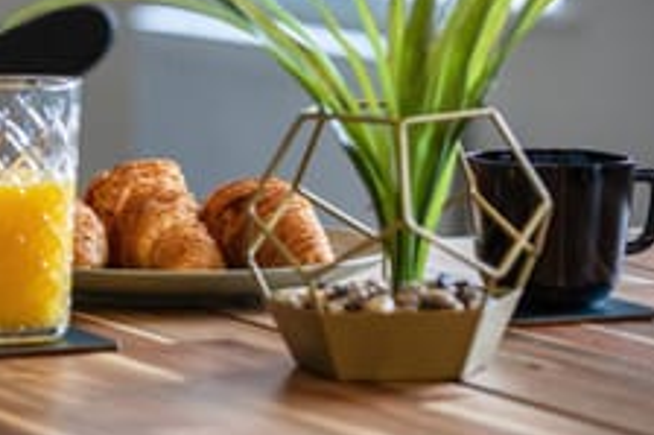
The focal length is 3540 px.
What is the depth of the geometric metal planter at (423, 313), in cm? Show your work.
Edge pixels: (245, 246), (543, 246)
Physical size ≈ 13.9 cm
Apparent size = 543 - 245 = 298 px
Distance = focal length * physical size / apparent size = 3540 * 13.9 / 298 = 165.1 cm
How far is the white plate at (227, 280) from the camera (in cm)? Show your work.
Edge pixels: (76, 299), (380, 253)
Physical size ≈ 16.1 cm
Apparent size = sqrt((380 - 76)^2 + (299 - 253)^2) = 307 px
Distance = focal length * physical size / apparent size = 3540 * 16.1 / 307 = 185.6 cm
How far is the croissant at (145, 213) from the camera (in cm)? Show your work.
Edge pixels: (91, 181), (224, 266)
Physical size ≈ 8.5 cm
Apparent size = sqrt((224 - 91)^2 + (266 - 181)^2) = 158 px
Distance = focal length * physical size / apparent size = 3540 * 8.5 / 158 = 190.4 cm
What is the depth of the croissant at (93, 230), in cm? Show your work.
Edge pixels: (83, 201), (83, 269)
Physical size ≈ 3.6 cm
Apparent size = 269 - 201 = 68 px
Distance = focal length * physical size / apparent size = 3540 * 3.6 / 68 = 187.4 cm
